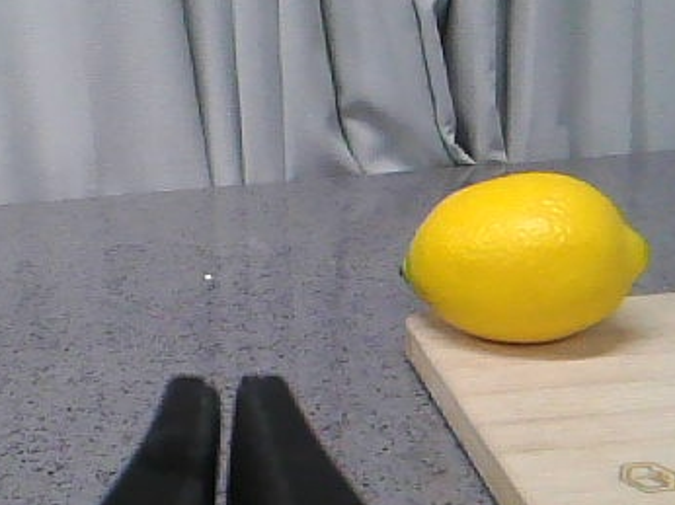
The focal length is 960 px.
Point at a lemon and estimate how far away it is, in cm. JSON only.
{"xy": [523, 256], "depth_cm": 35.6}
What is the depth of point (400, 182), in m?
0.71
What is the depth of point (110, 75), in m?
0.70
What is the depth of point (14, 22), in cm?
70.5
